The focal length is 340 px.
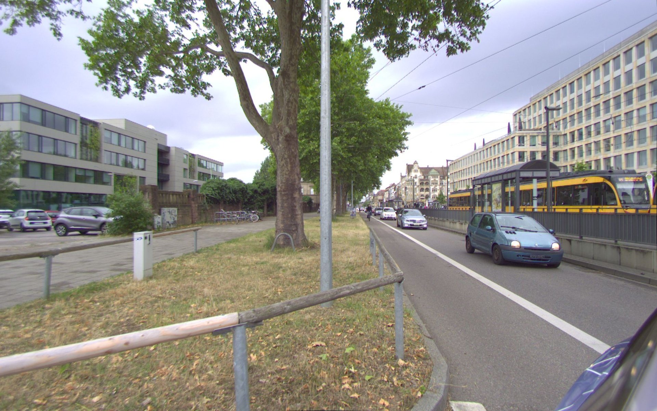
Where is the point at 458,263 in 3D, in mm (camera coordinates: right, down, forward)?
(3661, 1607, 9233)

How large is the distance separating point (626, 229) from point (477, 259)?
3700 mm

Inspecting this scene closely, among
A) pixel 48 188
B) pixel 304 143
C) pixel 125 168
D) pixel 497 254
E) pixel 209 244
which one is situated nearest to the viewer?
pixel 497 254

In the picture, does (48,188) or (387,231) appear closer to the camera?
(387,231)

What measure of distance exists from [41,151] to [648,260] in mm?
64490

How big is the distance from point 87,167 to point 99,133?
703 centimetres

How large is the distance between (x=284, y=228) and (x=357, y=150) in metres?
20.6

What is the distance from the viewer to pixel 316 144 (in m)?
29.2

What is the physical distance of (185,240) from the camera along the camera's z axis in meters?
13.7

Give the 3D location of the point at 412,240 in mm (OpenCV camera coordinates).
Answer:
(3988, 1691, 15379)

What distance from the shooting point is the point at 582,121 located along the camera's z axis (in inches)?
3027

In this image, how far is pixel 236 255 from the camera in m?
9.50

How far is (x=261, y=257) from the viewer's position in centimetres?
928

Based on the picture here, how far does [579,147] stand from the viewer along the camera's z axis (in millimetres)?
76994

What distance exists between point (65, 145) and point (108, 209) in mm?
51973

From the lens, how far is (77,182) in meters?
55.7

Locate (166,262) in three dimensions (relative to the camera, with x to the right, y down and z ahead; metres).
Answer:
(-3.86, 1.44, 8.31)

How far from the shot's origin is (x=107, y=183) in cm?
6340

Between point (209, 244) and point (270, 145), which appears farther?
point (209, 244)

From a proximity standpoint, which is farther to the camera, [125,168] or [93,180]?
[125,168]

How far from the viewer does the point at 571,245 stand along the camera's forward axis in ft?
35.8

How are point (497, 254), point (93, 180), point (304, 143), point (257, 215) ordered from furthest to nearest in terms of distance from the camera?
point (93, 180), point (257, 215), point (304, 143), point (497, 254)

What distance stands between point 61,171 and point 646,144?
326ft
